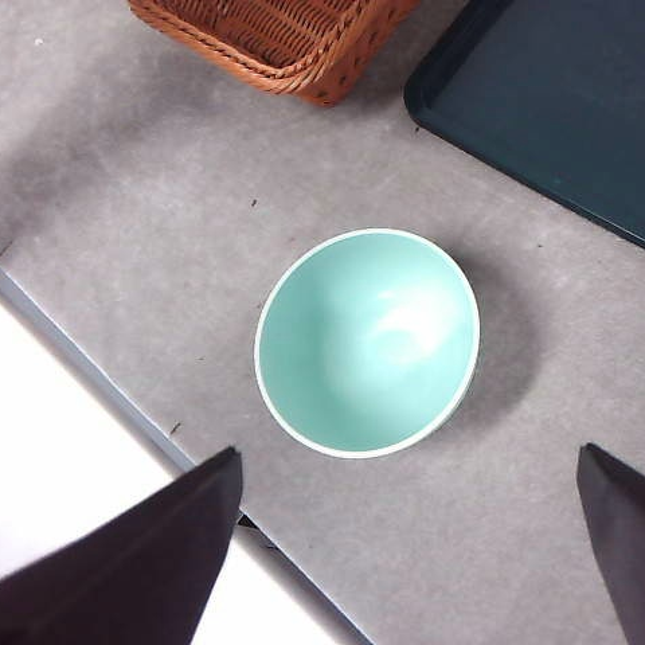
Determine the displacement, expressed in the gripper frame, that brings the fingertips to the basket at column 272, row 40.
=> 102 mm left, then 102 mm up, then 392 mm forward
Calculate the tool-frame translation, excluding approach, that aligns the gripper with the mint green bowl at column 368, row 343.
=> 25 mm left, then 70 mm down
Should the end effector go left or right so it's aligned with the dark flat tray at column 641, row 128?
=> right
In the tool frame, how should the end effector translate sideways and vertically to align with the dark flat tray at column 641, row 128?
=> 135 mm right, then 48 mm up
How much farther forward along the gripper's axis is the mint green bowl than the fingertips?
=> 226 mm
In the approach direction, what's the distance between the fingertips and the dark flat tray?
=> 268 mm
